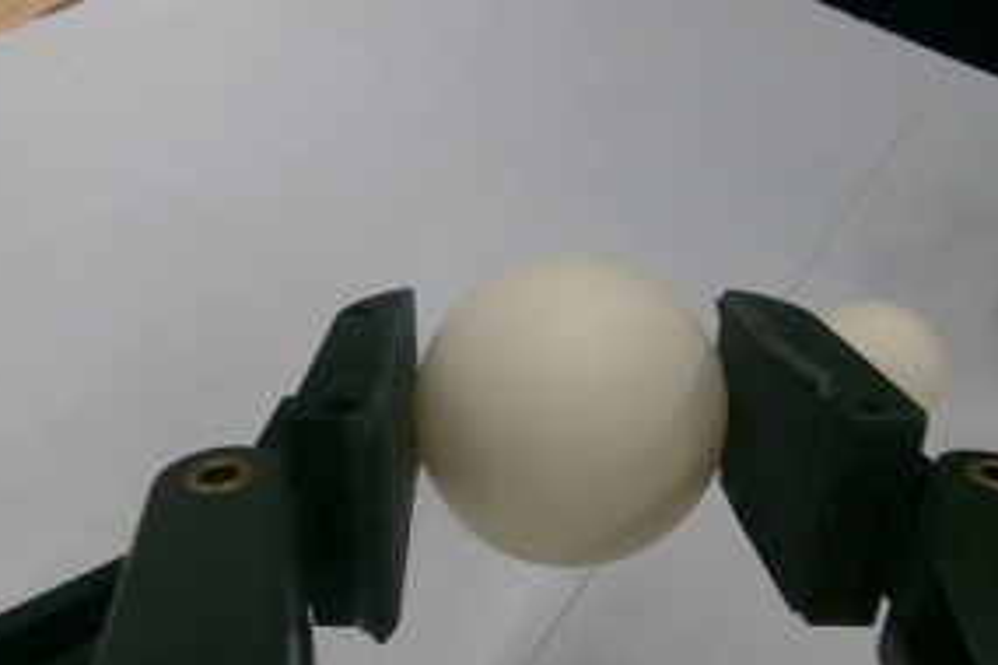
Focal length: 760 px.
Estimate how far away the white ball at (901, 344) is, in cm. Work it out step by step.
Physical size: about 3.2 cm
Edges: (852, 301), (944, 382)
Size in the image = sqrt((944 - 852)^2 + (382 - 301)^2) = 123 px
Distance = focal length * physical size / size in the image = 760 * 3.2 / 123 = 19.8 cm
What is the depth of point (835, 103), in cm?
34.1
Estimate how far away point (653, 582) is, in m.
0.193
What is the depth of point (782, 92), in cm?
34.1
